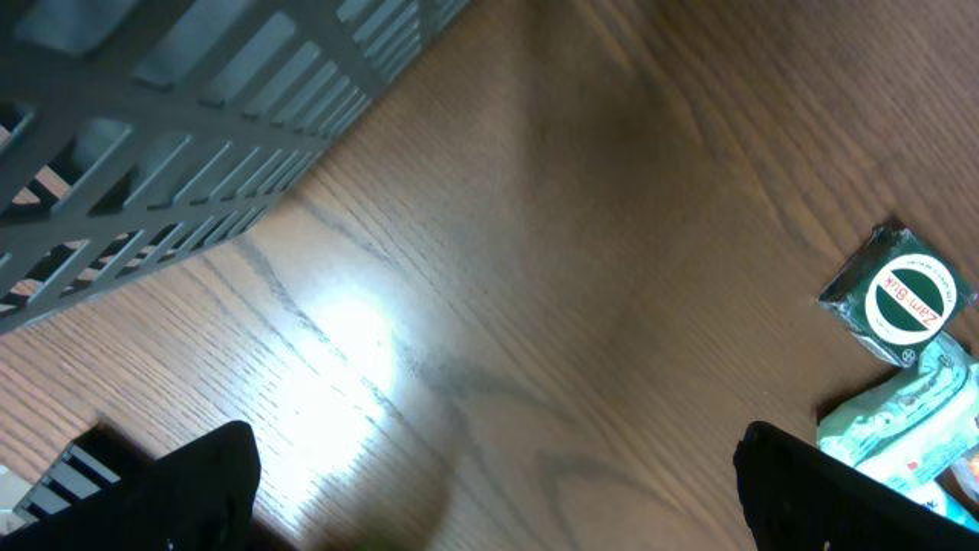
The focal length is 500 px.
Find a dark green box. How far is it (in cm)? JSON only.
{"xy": [895, 293], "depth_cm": 29.6}
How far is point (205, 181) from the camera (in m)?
0.165
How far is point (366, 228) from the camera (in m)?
0.299
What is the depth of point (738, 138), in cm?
30.3
